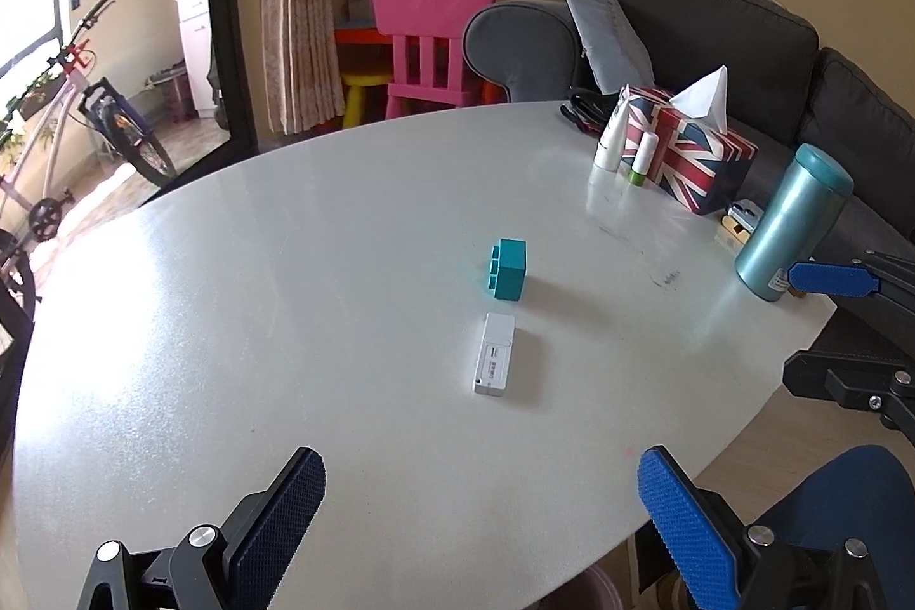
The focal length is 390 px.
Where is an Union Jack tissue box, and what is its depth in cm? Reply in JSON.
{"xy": [700, 166], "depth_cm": 35.4}
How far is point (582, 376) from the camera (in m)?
0.25
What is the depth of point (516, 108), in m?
0.52
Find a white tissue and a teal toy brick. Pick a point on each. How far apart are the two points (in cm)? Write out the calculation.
White tissue: at (704, 101), depth ≈ 33.7 cm
Teal toy brick: at (507, 275), depth ≈ 26.3 cm
Offset in the image plane ≈ 34.2 cm
Depth offset = 33.7 - 26.3 = 7.4 cm
Straight-line distance = √(offset in the image plane² + depth offset²) = √(34.2² + 7.4²) = 35.0 cm
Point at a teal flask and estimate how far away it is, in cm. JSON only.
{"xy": [803, 195], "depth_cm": 23.2}
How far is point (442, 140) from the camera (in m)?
0.43
